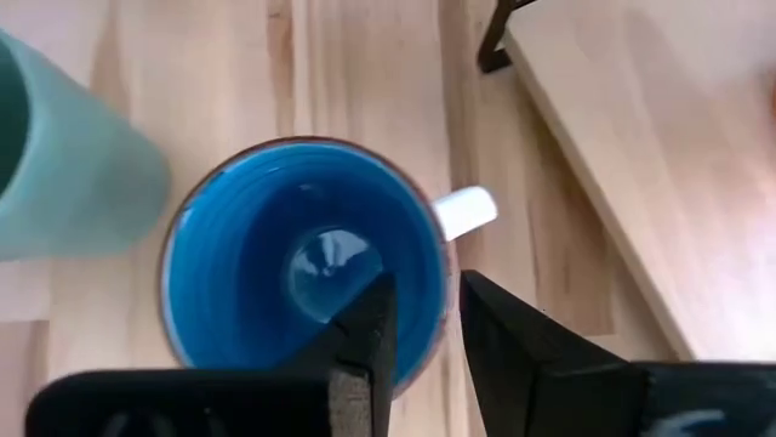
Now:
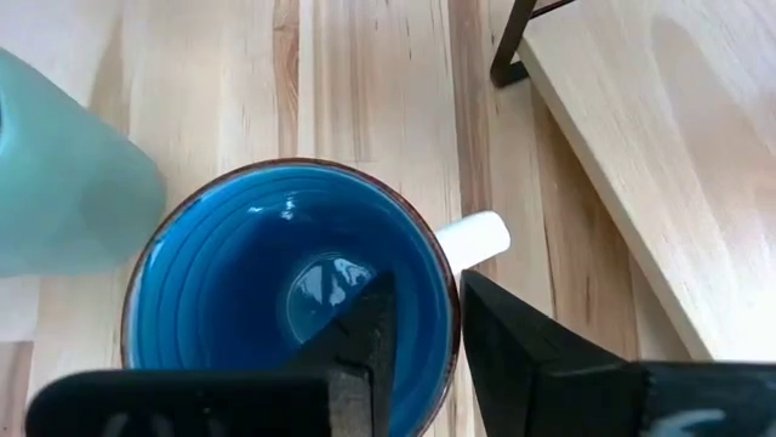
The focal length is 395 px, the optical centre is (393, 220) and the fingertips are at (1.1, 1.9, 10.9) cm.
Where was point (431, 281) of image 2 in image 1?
[427, 251]
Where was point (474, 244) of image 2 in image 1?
[464, 216]
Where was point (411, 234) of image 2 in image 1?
[410, 206]
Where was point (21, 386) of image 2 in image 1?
[40, 364]
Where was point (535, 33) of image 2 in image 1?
[518, 22]
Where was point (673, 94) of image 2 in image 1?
[644, 83]
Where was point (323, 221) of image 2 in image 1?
[327, 196]
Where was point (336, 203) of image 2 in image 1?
[340, 178]
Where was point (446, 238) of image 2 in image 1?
[440, 210]
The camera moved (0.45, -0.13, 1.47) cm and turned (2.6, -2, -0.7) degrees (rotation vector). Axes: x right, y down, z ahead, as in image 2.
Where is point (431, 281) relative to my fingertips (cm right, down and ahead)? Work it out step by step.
Same point in image 1: (427, 251)
Lens distortion: small, but the shift is too small to rely on once the turn is undone
Depth ≈ 10.8 cm
Right of the camera = (x − centre x) × depth / focal length = (431 − 393) × 10.8 / 395 = 1.0 cm
Down from the camera = (y − centre y) × depth / focal length = (281 − 220) × 10.8 / 395 = 1.7 cm
From the fingertips = (right, down, depth) − fingertips = (1.0, 1.7, 10.8) − (1.1, 1.9, 10.9) = (-0.1, -0.2, -0.1) cm
Is that point where the fingertips would close? yes
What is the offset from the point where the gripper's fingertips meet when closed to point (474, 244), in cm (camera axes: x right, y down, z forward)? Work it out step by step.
Same point in image 1: (464, 216)
Lens distortion: small
With the camera's turn undone = (464, 216) rotated by (-2.6, 2, 0.7) degrees = (478, 235)
Parallax in y = 235 − 244 = -9 px, too small to triangulate
Depth ≈ 12.9 cm
Right of the camera = (x − centre x) × depth / focal length = (474 − 393) × 12.9 / 395 = 2.6 cm
Down from the camera = (y − centre y) × depth / focal length = (244 − 220) × 12.9 / 395 = 0.8 cm
From the fingertips = (right, down, depth) − fingertips = (2.6, 0.8, 12.9) − (1.1, 1.9, 10.9) = (1.5, -1.1, 2.0) cm
Is that point where the fingertips would close? no
